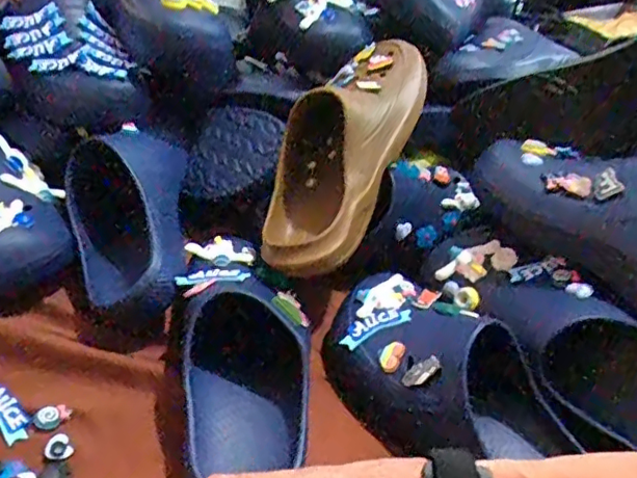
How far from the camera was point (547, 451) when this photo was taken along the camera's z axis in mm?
460

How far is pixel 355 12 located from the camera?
26.80 inches

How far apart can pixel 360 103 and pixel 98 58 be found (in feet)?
0.88

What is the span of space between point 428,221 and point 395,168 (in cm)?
6.7

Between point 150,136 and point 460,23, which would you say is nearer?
point 150,136

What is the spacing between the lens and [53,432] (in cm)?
44.7

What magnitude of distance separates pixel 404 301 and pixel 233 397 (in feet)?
0.55

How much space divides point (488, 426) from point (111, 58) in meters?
0.49

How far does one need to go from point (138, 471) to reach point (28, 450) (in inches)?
3.18

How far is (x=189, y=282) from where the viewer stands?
517mm

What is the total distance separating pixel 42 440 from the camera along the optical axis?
440 mm

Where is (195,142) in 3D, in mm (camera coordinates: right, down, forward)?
(-135, -106, 658)

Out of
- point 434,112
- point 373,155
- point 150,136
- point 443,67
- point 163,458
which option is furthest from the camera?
point 443,67

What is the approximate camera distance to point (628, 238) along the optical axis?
499mm

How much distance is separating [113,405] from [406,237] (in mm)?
322

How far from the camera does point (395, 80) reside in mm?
596

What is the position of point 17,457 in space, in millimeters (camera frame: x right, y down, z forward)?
(-215, 156, 428)

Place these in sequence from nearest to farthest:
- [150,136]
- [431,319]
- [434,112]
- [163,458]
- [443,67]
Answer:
[163,458]
[431,319]
[150,136]
[434,112]
[443,67]

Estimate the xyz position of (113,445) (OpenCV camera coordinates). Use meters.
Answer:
(-0.153, 0.154, 0.446)

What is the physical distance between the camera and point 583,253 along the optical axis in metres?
0.55

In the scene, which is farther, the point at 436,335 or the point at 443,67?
the point at 443,67

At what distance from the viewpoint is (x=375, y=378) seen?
0.48 metres

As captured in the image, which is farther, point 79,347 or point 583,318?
point 79,347
